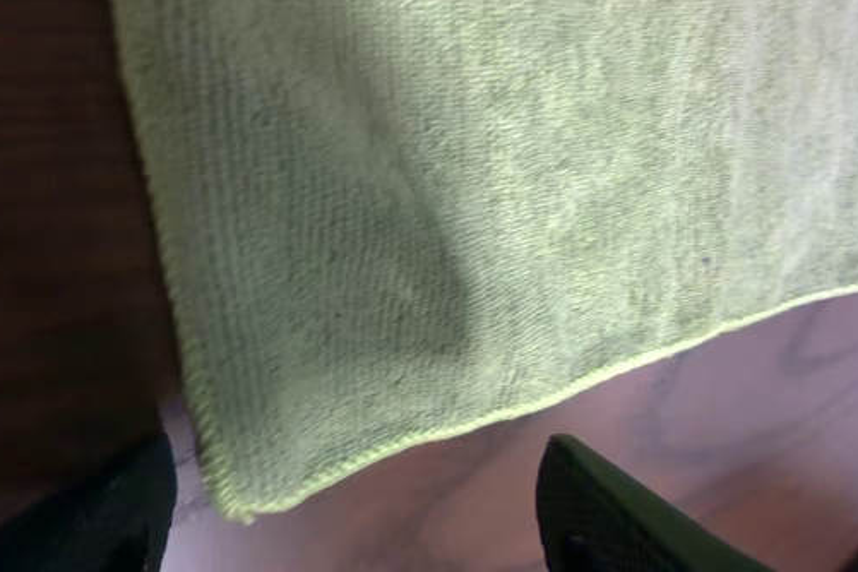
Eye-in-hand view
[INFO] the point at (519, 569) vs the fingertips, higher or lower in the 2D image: lower
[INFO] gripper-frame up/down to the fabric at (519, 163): up 4 centimeters
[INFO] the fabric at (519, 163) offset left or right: right 4 centimeters
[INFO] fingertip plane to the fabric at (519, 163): 6 centimeters
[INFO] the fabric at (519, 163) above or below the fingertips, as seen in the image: above
